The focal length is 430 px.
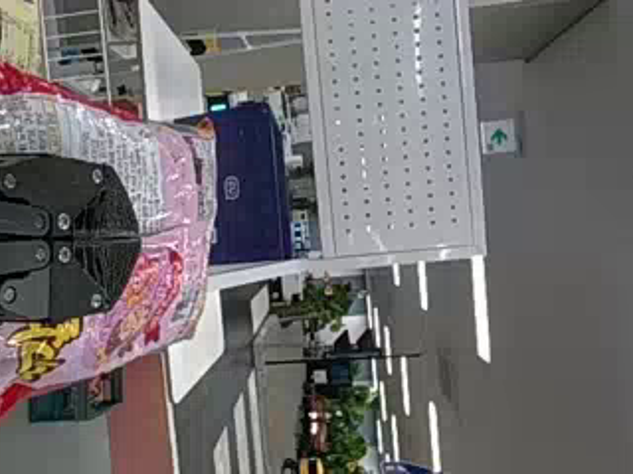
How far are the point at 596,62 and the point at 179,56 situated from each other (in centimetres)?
201.6

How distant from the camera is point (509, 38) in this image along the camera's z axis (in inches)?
97.41

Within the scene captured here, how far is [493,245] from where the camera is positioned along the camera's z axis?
3563 mm

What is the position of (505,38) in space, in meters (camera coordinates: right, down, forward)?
(1.049, -1.113, 2.468)

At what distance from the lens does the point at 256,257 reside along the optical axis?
1.346 meters

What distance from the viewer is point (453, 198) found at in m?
0.517

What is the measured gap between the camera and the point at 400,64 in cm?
50.7

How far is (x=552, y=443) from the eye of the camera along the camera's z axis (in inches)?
117.37

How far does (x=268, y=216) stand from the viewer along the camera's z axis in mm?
1343

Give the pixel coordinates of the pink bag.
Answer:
(184, 186)

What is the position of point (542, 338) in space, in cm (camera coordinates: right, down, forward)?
(150.7, 68.3, 298.7)

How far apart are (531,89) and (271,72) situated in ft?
5.444

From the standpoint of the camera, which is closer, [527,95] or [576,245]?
[576,245]

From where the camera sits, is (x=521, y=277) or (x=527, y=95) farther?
(x=521, y=277)

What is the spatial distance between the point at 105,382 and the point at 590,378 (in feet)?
8.422

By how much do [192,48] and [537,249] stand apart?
2470 millimetres

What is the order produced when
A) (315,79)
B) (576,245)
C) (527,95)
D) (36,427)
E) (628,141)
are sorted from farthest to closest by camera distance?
(527,95)
(576,245)
(628,141)
(36,427)
(315,79)

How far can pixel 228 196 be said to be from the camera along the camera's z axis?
1.358 metres
